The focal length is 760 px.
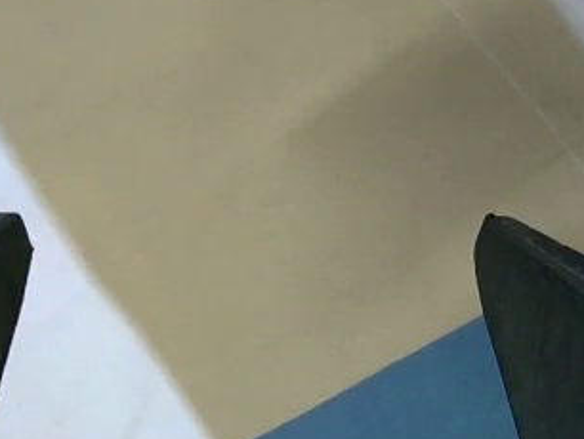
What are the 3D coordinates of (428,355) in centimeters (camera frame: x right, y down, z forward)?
(4.2, 4.2, 24.5)

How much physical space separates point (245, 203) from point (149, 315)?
0.187 feet

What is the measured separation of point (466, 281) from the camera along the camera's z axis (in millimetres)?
237

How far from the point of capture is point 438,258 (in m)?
0.24

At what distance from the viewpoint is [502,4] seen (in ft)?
0.72

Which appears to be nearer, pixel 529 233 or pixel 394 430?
pixel 529 233

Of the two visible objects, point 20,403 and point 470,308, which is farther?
point 20,403

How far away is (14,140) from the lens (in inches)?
11.41

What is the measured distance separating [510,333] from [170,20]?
174mm

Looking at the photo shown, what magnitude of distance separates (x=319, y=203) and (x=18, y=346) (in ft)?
0.48

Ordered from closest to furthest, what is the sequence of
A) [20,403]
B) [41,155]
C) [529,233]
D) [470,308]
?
[529,233] < [470,308] < [41,155] < [20,403]

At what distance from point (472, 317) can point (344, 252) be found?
4.4 cm

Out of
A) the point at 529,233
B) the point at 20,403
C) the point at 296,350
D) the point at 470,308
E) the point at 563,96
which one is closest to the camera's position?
the point at 529,233

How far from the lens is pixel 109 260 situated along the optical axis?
0.28m

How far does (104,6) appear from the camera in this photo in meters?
0.27

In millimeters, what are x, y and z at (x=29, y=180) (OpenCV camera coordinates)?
(-103, -15, 290)

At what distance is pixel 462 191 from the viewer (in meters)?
0.23

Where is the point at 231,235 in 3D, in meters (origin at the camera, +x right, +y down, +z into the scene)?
(-0.021, 0.005, 0.262)

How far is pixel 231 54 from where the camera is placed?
0.830 feet

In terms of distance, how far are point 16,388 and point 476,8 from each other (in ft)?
0.76

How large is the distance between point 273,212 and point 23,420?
143 millimetres

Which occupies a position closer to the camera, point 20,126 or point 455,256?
point 455,256

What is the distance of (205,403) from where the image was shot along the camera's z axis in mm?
274
